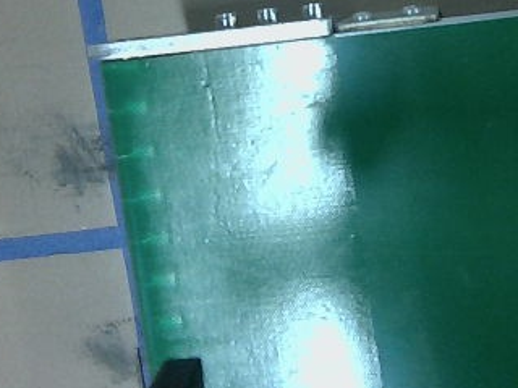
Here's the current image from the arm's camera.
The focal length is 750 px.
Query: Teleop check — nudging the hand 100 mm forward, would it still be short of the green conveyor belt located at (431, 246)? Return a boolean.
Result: False
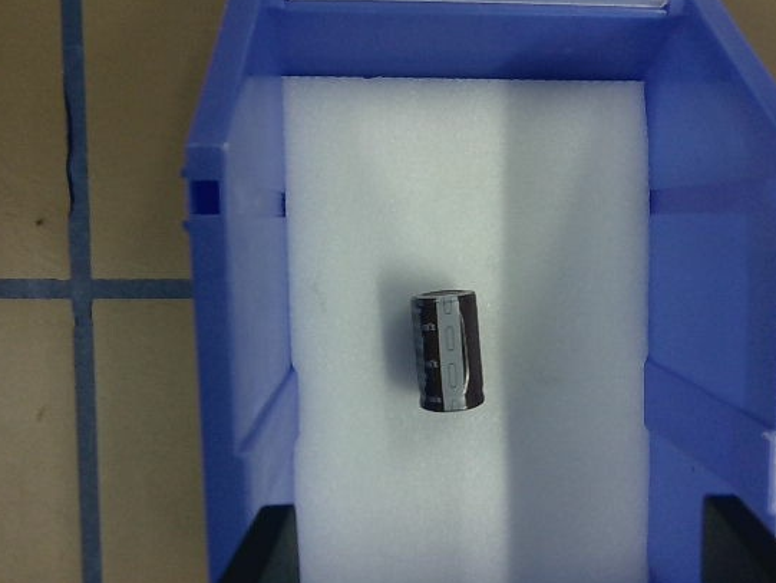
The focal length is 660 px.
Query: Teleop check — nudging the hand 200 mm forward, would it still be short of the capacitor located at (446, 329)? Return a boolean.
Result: False
